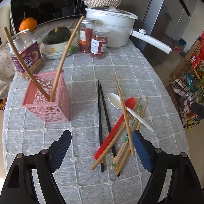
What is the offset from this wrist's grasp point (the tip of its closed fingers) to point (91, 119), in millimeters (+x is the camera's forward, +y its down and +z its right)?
(106, 4, -27)

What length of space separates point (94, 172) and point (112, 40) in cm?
46.8

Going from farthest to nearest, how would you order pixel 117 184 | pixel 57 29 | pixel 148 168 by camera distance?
pixel 57 29 → pixel 117 184 → pixel 148 168

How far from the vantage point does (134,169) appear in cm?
17.9

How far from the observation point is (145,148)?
7.5cm

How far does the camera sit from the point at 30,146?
17.4cm

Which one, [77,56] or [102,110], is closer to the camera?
[102,110]

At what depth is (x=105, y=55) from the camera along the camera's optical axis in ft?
1.212

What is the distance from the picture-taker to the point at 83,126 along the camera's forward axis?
22.4 cm

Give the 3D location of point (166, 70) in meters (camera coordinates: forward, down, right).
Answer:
(0.993, -0.420, 0.829)

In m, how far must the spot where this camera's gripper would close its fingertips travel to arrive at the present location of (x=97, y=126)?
0.102

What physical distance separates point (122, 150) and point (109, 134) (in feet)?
0.160

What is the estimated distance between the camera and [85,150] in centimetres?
19.6

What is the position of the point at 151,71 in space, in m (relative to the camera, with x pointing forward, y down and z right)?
(0.359, -0.133, 0.212)

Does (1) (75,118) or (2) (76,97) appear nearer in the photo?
(1) (75,118)

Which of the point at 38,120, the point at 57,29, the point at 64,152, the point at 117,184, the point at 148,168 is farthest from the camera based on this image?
the point at 57,29

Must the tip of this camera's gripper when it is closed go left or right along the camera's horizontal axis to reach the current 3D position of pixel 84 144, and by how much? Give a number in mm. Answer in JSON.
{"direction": "left", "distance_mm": 40}

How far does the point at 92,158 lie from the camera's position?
18.8 centimetres

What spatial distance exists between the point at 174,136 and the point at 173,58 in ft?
5.925

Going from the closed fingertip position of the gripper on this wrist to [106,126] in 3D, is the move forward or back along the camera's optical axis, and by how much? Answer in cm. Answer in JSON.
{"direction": "forward", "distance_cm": 10.1}

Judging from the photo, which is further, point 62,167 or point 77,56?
point 77,56

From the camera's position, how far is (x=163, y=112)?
26.7cm

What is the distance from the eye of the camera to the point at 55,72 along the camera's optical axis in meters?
0.166

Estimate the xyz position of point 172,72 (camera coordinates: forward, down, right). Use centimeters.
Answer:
(87.7, -36.5, 83.5)

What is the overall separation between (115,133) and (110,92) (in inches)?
4.84

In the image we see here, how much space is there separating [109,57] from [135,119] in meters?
0.266

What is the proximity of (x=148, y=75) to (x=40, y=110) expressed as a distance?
380 mm
